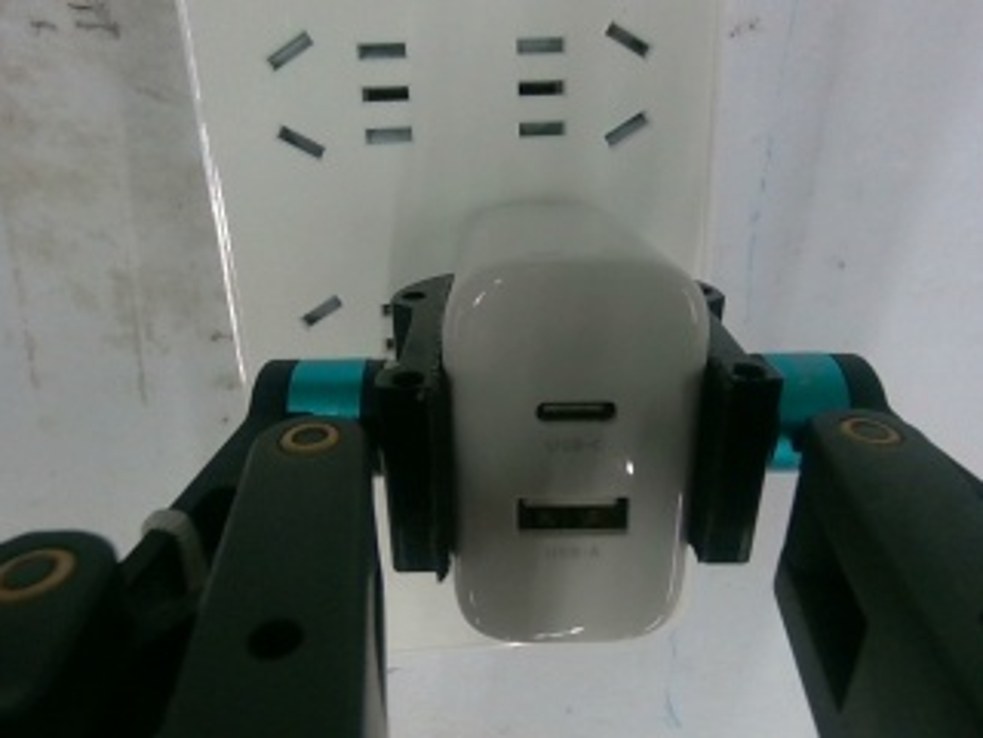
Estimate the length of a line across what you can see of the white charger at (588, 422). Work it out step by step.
Physical size ≈ 2.8 cm
Endpoints: (456, 422), (695, 422)
Size in pixels = 695 - 456 = 239 px
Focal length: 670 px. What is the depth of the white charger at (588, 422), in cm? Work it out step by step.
Distance from the camera = focal length × physical size / size in pixels = 670 × 2.8 / 239 = 7.8 cm
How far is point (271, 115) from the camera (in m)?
0.107
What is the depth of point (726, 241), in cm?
14.9
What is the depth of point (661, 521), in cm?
8.2
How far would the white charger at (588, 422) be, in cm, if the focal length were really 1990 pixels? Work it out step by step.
Distance from the camera = focal length × physical size / size in pixels = 1990 × 2.8 / 239 = 23.3 cm
